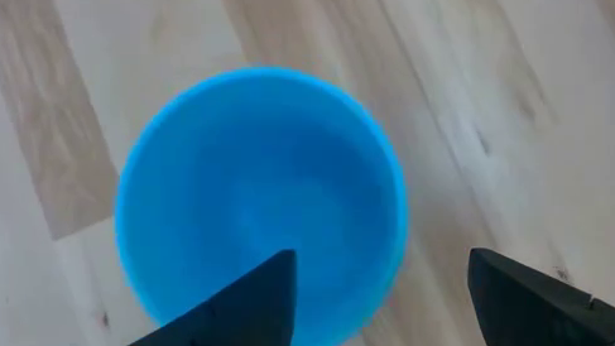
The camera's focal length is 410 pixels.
the point at (323, 272) distance to camera - 201 millimeters.
nearest to cam (the point at (200, 318)|the point at (174, 200)) - The point at (200, 318).
which farther the point at (580, 306) vs the point at (383, 30) - The point at (383, 30).
the point at (515, 332)-the point at (491, 42) closer to camera - The point at (515, 332).
